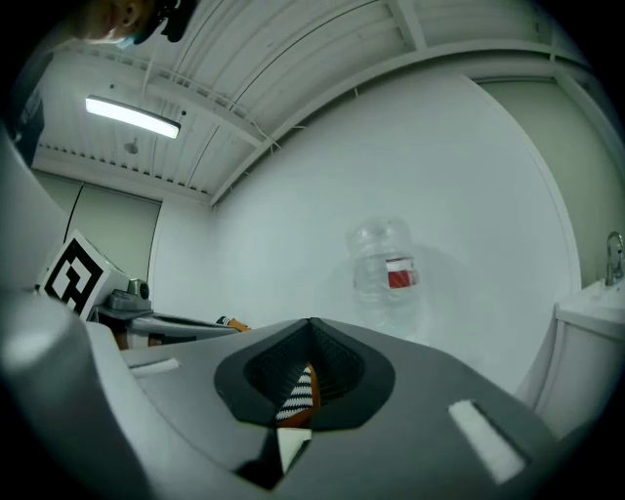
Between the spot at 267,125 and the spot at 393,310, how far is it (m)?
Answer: about 2.14 meters
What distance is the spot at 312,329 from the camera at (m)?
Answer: about 0.10 meters
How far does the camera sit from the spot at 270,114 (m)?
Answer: about 1.32 meters
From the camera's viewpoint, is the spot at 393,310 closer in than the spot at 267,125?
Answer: yep
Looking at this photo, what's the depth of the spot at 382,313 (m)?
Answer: about 0.47 meters
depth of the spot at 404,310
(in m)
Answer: about 0.44 meters
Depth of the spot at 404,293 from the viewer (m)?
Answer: about 0.45 meters
